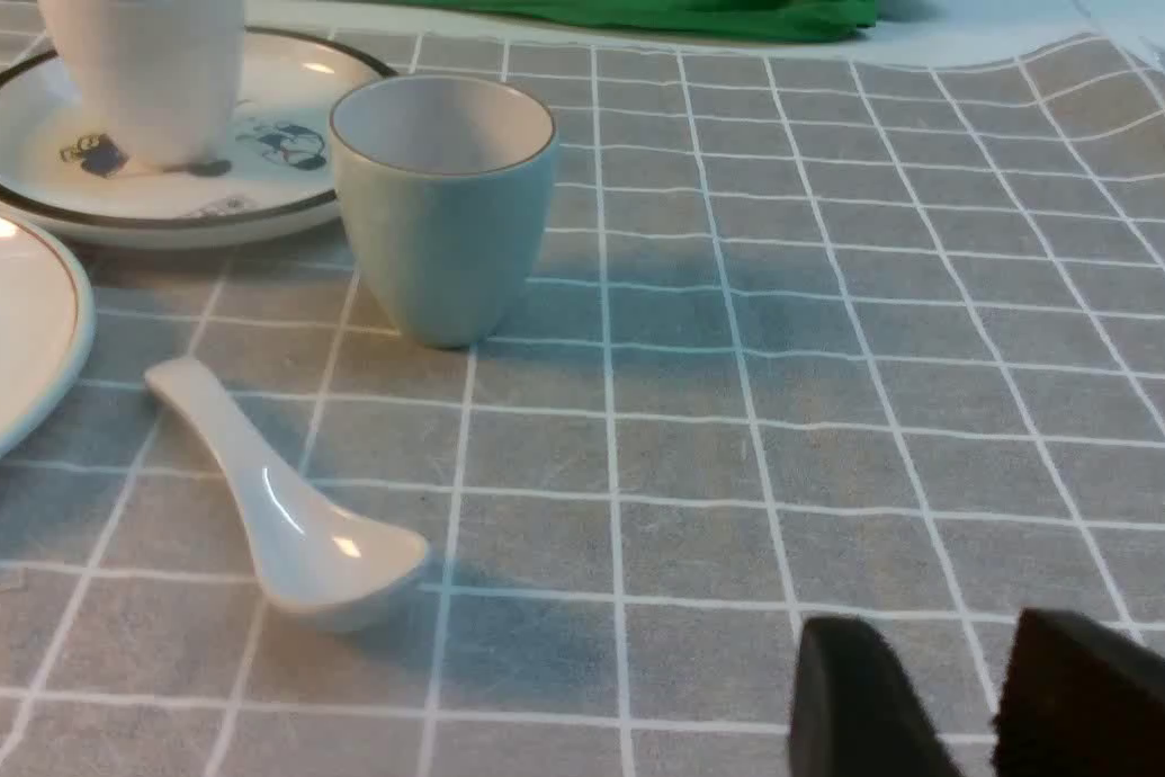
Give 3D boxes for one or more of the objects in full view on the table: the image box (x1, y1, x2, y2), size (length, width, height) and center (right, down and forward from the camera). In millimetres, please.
- white ceramic spoon: [145, 357, 429, 633], [131, 35, 28], [-93, 28, 291] mm

